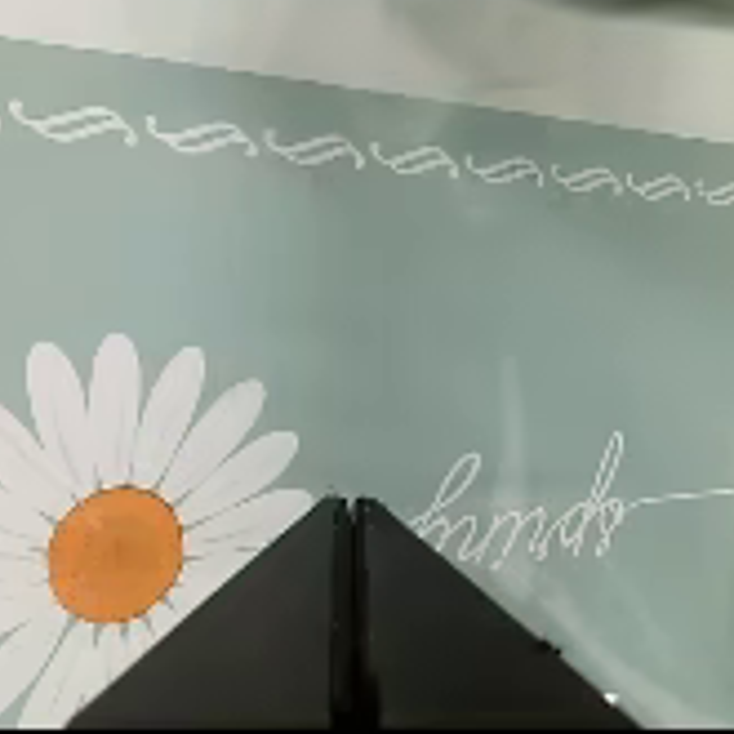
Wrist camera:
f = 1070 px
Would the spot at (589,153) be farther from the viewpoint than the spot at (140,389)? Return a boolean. true
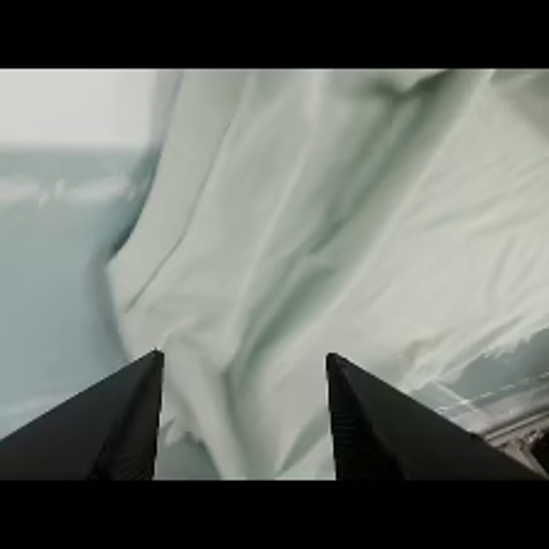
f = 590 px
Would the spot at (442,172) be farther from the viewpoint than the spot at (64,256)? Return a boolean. true
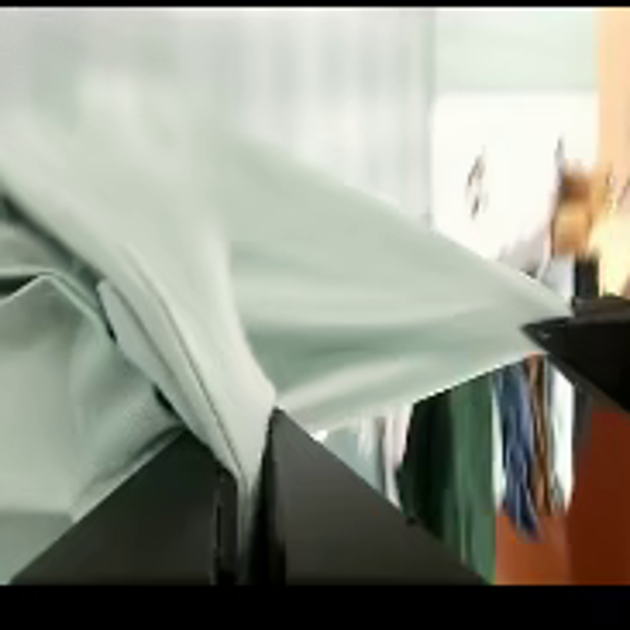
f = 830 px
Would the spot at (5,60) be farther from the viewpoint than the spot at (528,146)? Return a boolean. false
